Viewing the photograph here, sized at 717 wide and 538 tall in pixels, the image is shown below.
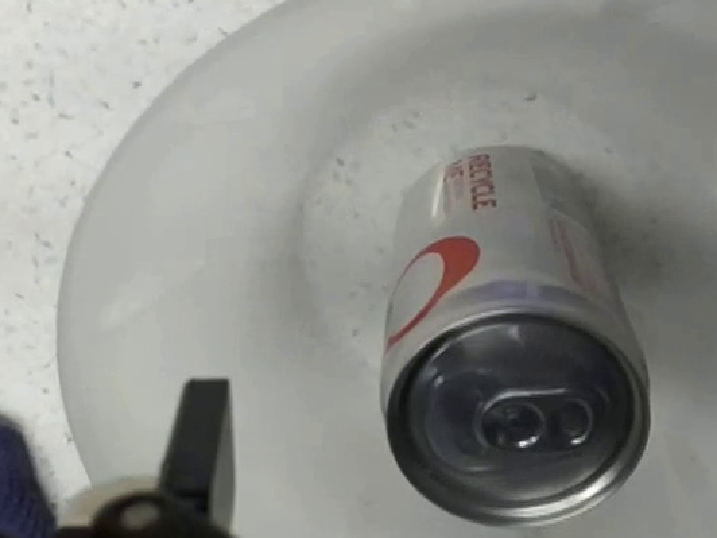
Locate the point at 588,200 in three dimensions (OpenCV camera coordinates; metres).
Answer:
(0.067, -0.020, 0.295)

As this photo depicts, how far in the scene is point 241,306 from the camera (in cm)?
28.3

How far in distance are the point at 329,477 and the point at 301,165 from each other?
0.332 feet

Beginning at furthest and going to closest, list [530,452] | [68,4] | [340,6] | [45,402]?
[45,402] → [68,4] → [530,452] → [340,6]

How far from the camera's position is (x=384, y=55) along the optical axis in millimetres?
221

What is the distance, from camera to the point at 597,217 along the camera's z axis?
0.297 metres

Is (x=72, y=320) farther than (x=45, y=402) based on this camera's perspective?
No

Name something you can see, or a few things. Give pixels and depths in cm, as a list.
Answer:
- bowl [196, 233]: 23.3 cm

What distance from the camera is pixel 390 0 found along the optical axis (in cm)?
19.6

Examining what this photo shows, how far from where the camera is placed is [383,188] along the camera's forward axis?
29.6cm

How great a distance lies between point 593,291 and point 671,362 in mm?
107

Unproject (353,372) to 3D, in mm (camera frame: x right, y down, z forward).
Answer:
(-2, 34, 321)

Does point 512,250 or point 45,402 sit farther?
point 45,402

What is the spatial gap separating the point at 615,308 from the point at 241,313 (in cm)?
11.2

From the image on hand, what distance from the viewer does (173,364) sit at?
0.243m

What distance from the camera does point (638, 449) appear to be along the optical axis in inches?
8.32

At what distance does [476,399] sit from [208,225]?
7.7 centimetres

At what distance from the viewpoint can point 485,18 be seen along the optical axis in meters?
0.207
